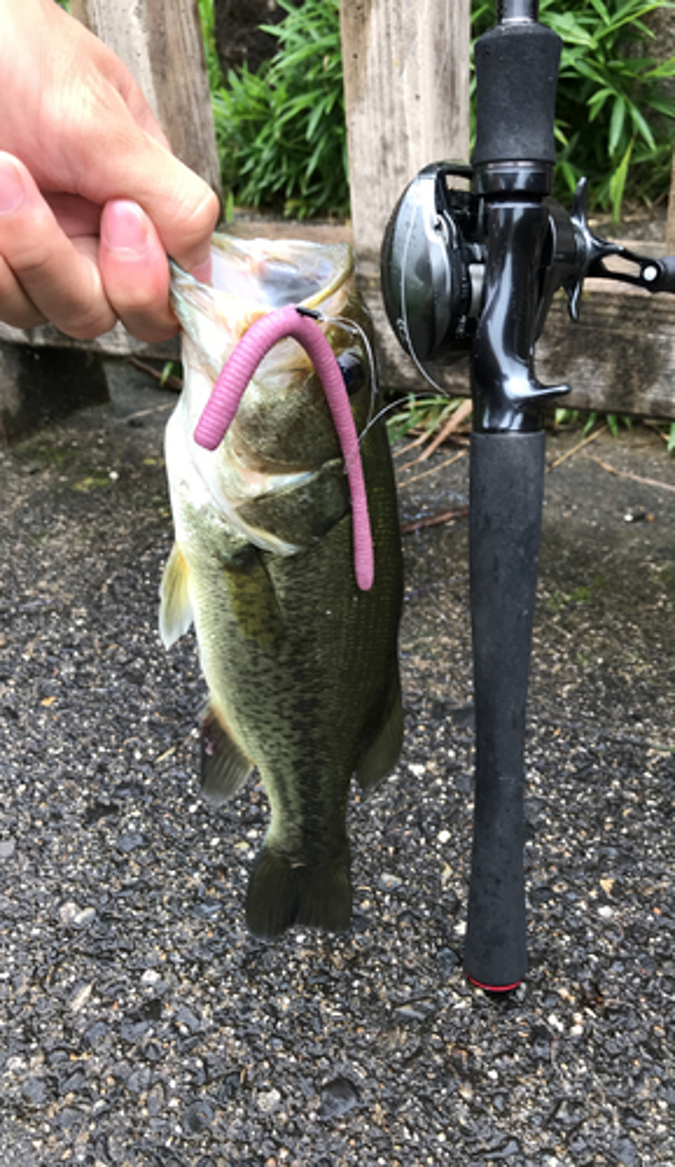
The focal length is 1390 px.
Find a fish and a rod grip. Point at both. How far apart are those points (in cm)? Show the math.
Fish: at (286, 570), depth: about 52.1 cm
Rod grip: at (503, 694), depth: about 48.0 cm
Gap across the image: about 8.8 cm
Depth gap = 52.1 - 48.0 = 4.1 cm
Distance = sqrt(gap across the image^2 + depth gap^2) = sqrt(8.8^2 + 4.1^2) = 9.7 cm
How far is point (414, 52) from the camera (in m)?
0.708
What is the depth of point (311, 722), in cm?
54.9
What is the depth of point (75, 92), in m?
0.430
